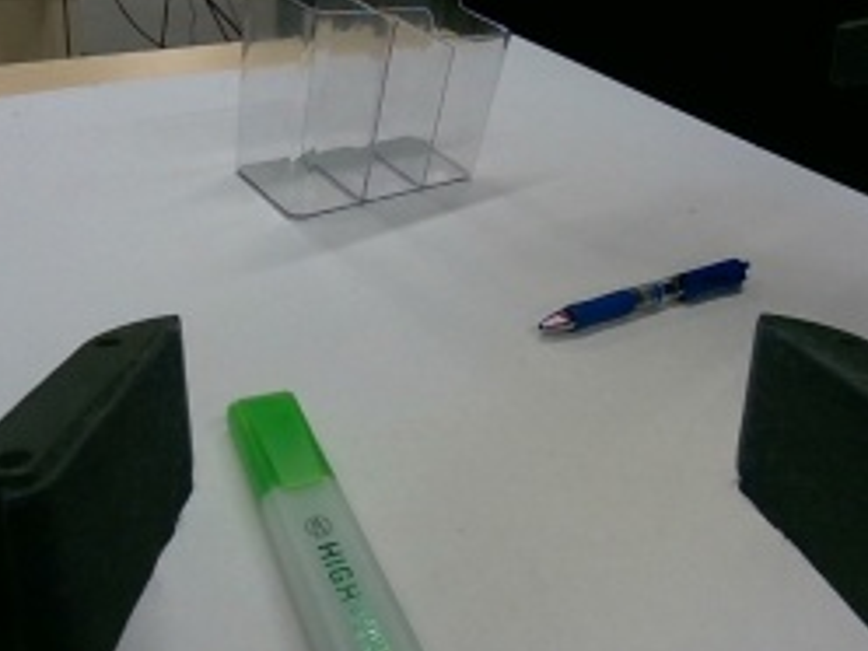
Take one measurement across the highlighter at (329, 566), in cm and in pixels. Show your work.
Actual size ≈ 2.5 cm
Edges: (286, 584), (370, 550)
Size in pixels = √((370 − 286)² + (584 − 550)²) = 91 px
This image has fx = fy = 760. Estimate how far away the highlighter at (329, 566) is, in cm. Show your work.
Distance = focal length × actual size ÷ size in pixels = 760 × 2.5 ÷ 91 = 20.9 cm
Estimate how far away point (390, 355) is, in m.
0.305
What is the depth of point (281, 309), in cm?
31.6
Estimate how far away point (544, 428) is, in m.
0.285
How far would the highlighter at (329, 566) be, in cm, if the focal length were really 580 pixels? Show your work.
Distance = focal length × actual size ÷ size in pixels = 580 × 2.5 ÷ 91 = 15.9 cm
